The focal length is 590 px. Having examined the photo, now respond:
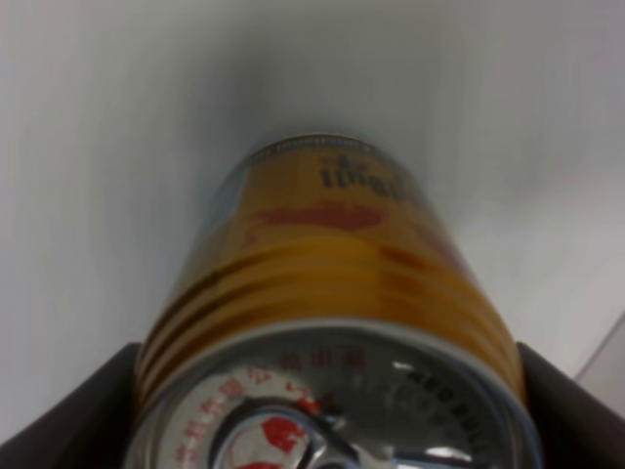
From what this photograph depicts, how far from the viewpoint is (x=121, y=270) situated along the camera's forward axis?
0.169 meters

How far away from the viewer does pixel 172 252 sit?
16.8 cm

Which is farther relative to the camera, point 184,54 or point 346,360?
point 184,54

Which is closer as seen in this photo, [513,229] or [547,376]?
[547,376]

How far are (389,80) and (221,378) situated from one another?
9.9cm

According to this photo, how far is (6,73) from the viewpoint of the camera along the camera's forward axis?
5.97 inches

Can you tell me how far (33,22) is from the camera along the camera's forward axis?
14.8 centimetres

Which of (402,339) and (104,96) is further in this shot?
(104,96)

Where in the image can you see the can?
(332,284)

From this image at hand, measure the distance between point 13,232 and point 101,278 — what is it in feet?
0.086

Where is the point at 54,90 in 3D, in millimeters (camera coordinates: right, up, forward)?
(-66, 37, 153)

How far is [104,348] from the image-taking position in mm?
176

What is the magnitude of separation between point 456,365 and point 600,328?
0.374 feet

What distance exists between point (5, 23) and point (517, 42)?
12.7cm

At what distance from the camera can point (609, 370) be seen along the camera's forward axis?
180 mm

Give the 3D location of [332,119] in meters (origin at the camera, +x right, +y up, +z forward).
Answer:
(0.005, 0.030, 0.157)

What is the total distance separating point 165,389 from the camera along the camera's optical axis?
83 millimetres

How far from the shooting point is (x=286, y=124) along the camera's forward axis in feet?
0.516
